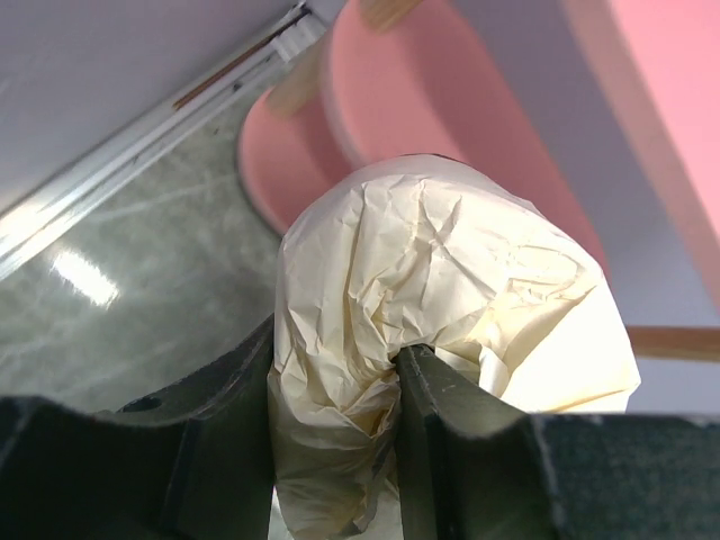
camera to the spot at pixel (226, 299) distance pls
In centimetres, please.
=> I'd say 43.0 cm.
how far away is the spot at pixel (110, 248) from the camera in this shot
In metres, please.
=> Roughly 0.379 m from the viewpoint.
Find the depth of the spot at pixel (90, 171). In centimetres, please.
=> 37.4 cm, roughly.
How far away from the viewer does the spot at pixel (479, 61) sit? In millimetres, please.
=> Somewhere near 375 mm.
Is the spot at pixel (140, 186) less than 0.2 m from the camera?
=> no
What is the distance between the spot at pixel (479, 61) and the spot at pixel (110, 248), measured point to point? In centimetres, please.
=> Around 35.6 cm.
